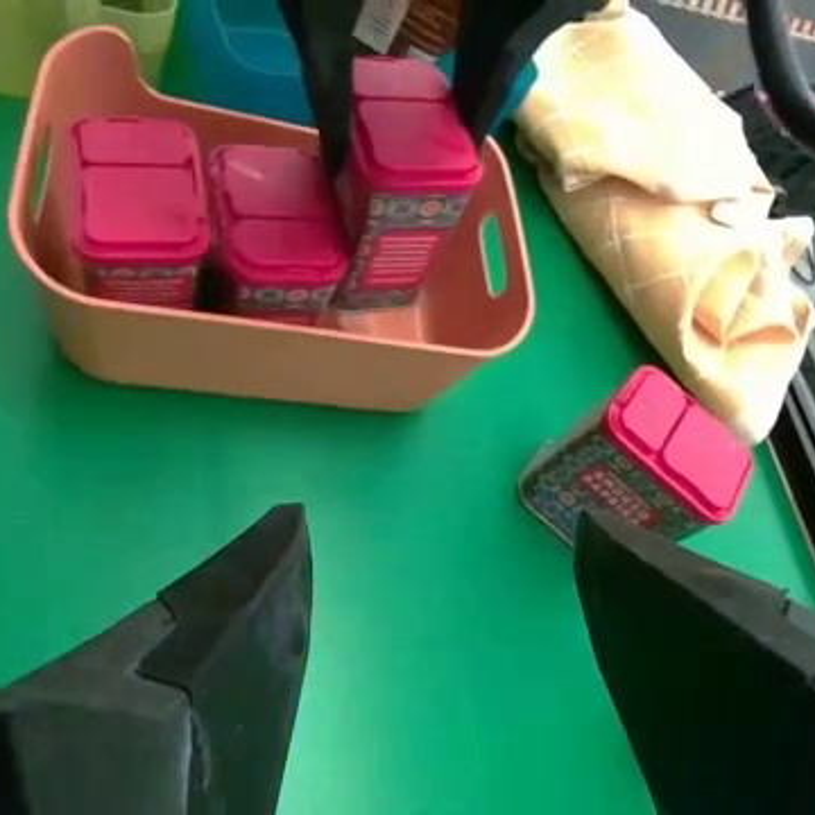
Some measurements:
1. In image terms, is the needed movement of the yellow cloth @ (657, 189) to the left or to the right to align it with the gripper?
left
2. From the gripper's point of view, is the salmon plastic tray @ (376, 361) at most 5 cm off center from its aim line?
yep
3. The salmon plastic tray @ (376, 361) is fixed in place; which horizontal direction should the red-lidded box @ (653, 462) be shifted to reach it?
left
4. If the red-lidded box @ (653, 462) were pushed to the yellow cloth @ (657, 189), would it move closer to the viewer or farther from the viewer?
farther
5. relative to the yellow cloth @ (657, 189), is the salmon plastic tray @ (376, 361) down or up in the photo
down
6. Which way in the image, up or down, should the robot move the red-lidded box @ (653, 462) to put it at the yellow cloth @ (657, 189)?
up
